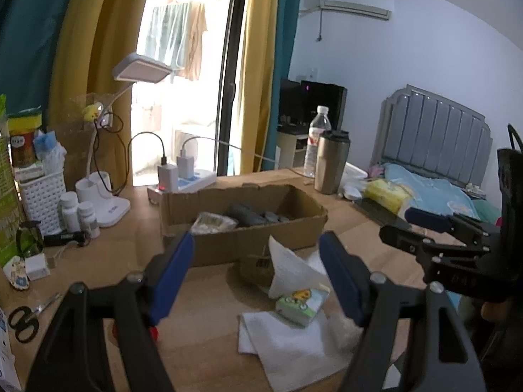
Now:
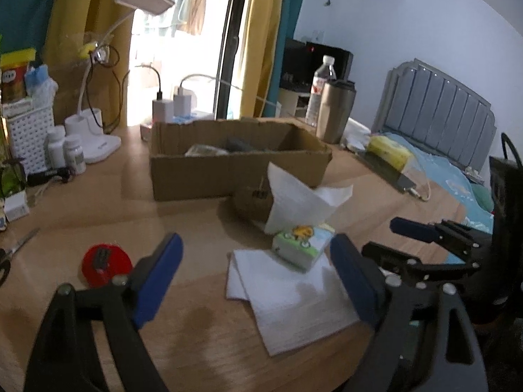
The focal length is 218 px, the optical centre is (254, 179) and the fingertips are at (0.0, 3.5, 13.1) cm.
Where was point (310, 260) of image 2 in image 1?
[308, 319]
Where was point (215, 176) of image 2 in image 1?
[222, 248]
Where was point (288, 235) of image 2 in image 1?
[289, 299]
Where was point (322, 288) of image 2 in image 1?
[319, 340]
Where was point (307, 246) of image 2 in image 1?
[305, 308]
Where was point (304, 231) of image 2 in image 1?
[302, 294]
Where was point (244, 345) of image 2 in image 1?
[254, 388]
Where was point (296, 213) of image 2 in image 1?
[295, 283]
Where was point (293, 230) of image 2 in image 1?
[293, 295]
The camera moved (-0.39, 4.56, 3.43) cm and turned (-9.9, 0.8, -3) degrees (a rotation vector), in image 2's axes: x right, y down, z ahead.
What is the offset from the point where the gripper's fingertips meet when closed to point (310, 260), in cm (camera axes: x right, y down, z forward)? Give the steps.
In image 1: (308, 319)
Lens distortion: too large to triangulate
Depth ≈ 19.4 cm
Right of the camera ≈ 5.4 cm
Down from the camera ≈ 7.8 cm
From the fingertips = (right, down, depth) - fingertips = (5.4, 7.8, 19.4) - (0.0, 3.5, 13.1) = (5.4, 4.3, 6.3) cm
Between the fingers? no
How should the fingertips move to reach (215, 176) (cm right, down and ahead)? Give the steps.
In image 1: (222, 248)
Lens distortion: too large to triangulate
Depth ≈ 26.8 cm
Right of the camera = (x - centre x) * depth / focal length = (215 - 254) * 26.8 / 218 = -4.8 cm
Down from the camera = (y - centre y) * depth / focal length = (176 - 179) * 26.8 / 218 = -0.4 cm
From the fingertips = (right, down, depth) - fingertips = (-4.8, -0.4, 26.8) - (0.0, 3.5, 13.1) = (-4.8, -3.9, 13.7) cm
Between the fingers? no
